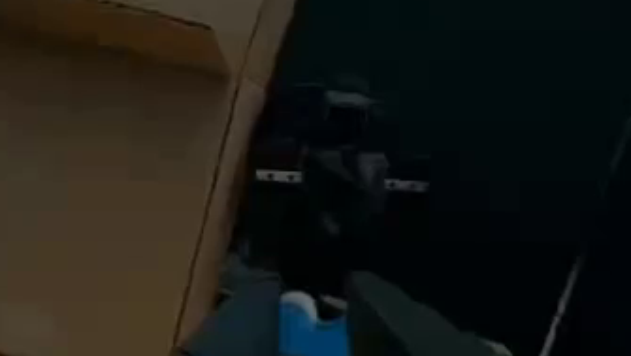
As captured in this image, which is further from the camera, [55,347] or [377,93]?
[377,93]

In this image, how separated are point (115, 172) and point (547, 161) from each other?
0.678m

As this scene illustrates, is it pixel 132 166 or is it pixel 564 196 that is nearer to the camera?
pixel 132 166

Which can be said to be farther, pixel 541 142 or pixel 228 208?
pixel 541 142

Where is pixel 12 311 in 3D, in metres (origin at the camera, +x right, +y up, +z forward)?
(-0.248, -0.109, 0.471)

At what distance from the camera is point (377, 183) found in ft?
1.956

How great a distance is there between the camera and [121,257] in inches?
18.03

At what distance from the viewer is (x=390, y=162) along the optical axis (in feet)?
2.064

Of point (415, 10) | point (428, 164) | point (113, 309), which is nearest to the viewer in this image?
point (113, 309)

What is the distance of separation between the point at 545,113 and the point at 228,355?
0.922 metres

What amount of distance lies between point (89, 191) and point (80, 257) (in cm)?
5.4

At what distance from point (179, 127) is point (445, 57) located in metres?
0.575

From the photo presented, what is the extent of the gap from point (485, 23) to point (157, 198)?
637 mm

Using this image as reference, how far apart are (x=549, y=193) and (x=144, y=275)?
66.5 cm

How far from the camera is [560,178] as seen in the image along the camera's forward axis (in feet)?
3.034

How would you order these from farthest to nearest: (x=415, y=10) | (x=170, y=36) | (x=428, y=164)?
1. (x=415, y=10)
2. (x=428, y=164)
3. (x=170, y=36)

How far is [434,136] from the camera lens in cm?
93.1

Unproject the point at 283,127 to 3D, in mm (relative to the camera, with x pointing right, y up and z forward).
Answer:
(-35, 52, 634)

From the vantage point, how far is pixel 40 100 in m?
0.447

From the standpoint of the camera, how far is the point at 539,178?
925 mm

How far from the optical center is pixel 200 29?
0.353 m

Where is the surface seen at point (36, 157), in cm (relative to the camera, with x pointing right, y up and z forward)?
(-21.7, 1.6, 45.4)

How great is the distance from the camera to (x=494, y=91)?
92.0 cm
